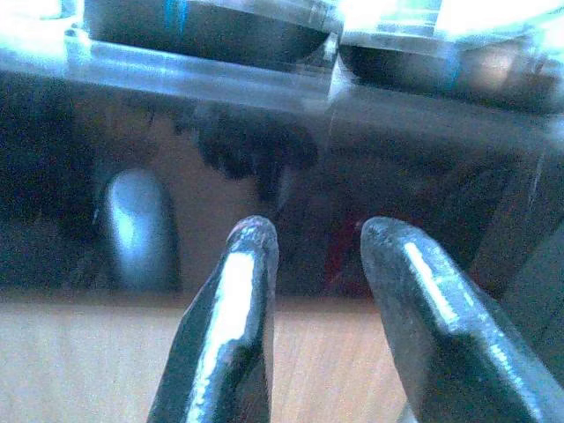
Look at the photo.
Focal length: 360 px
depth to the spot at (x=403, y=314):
6.9 centimeters
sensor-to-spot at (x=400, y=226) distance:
8.1 centimeters
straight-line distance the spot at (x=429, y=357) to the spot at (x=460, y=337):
0.9 centimeters
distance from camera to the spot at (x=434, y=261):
6.6 centimeters
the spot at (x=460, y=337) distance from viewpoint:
5.5 centimeters
